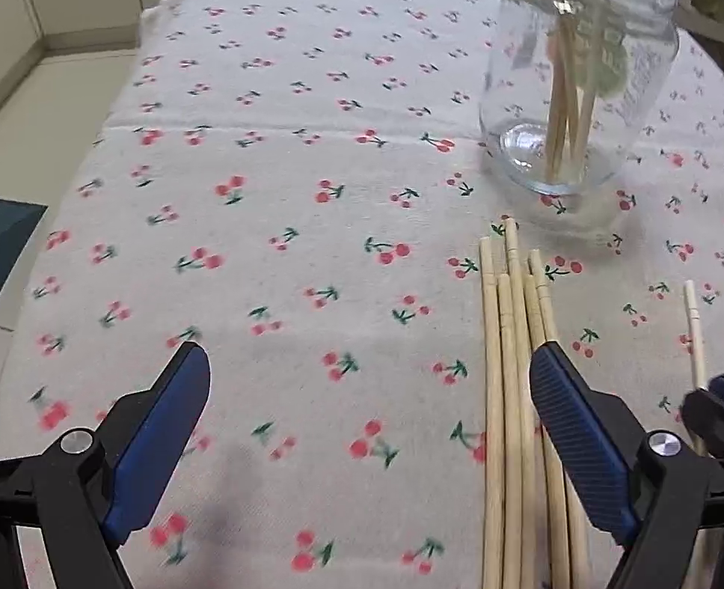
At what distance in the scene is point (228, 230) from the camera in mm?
198

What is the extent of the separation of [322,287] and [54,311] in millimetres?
119

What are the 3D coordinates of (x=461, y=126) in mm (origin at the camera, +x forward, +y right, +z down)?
(243, 57, -93)

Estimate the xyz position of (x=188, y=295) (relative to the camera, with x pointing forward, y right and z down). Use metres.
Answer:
(0.180, -0.071, 0.002)

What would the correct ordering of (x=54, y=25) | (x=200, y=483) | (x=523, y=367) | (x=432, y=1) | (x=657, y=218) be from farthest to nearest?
(x=54, y=25)
(x=432, y=1)
(x=657, y=218)
(x=523, y=367)
(x=200, y=483)

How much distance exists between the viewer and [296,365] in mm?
168

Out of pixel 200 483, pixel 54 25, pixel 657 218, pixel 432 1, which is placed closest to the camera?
pixel 200 483

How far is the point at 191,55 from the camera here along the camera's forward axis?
268 millimetres

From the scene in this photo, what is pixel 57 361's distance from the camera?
15.8 cm

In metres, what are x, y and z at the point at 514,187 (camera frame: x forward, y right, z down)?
(0.221, 0.077, -0.053)

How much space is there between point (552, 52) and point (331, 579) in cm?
21.0

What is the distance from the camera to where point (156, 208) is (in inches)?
7.92

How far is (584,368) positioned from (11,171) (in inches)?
43.42

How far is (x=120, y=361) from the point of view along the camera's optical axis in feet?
0.530

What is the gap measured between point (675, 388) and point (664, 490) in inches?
5.26

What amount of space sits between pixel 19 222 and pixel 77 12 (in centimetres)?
67.4

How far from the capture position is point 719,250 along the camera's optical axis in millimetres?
203

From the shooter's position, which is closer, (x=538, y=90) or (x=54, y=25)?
(x=538, y=90)

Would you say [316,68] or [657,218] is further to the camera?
[316,68]

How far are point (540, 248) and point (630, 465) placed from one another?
0.146 m

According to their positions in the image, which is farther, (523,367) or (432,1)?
(432,1)

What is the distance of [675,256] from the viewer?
0.660 feet

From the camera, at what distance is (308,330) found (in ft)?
0.577
